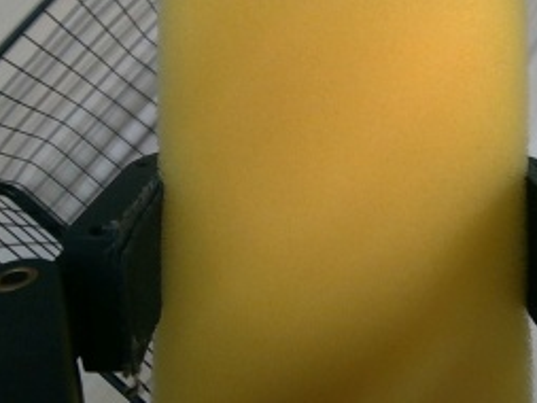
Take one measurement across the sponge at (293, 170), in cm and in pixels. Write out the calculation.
Physical span ≈ 6.3 cm
Opposite edges: (162, 170), (525, 170)
Span in the image = 525 - 162 = 363 px
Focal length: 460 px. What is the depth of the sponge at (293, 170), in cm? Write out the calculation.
Distance from the camera = focal length · physical span / span in the image = 460 · 6.3 / 363 = 8.0 cm
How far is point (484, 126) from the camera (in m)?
0.077
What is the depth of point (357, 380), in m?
0.077
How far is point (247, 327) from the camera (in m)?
0.078
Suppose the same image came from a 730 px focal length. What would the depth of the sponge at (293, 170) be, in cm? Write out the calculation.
Distance from the camera = focal length · physical span / span in the image = 730 · 6.3 / 363 = 12.7 cm
